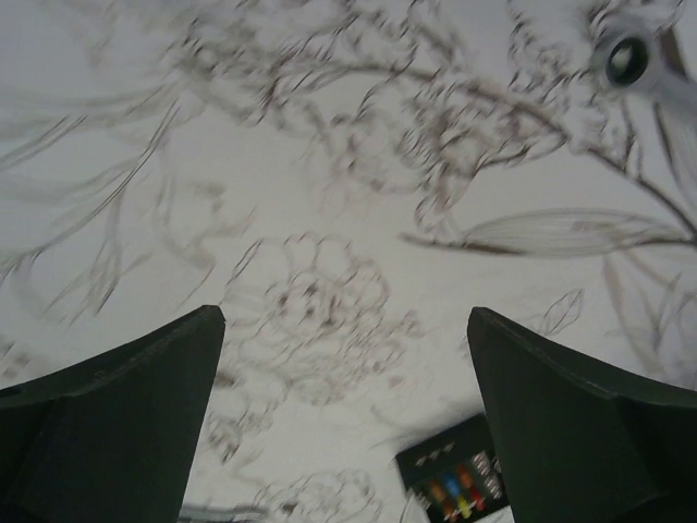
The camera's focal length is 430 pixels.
The camera is separated from pixel (130,411) by 0.088 m.
Between pixel (369,471) and pixel (469,275), the one more in the foreground is pixel (469,275).
The estimated depth of pixel (149,126) from the camera is 0.216 m.
Comparing how far pixel (0,108) and pixel (597,34) are from the camera, the nearer is pixel (0,108).
Pixel (0,108) and pixel (130,411) are 0.195 m apart.
From where the picture was taken, pixel (528,342) is about 0.105 m away.
Taking depth into account, pixel (469,275) and pixel (528,342) are 0.192 m apart.
